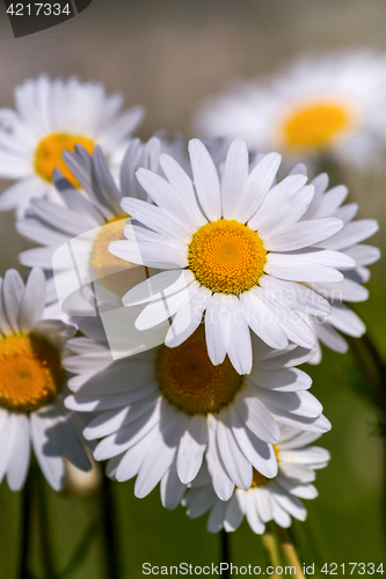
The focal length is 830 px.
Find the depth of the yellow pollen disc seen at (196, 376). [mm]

Approx. 151 millimeters

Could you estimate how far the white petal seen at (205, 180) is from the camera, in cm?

Approx. 14.4 centimeters

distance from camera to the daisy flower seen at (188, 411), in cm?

Approx. 15.2 centimeters

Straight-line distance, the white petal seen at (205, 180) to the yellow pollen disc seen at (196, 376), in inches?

Approx. 1.4 inches

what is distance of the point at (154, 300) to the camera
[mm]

Approx. 135 millimeters

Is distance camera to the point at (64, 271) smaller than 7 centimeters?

No

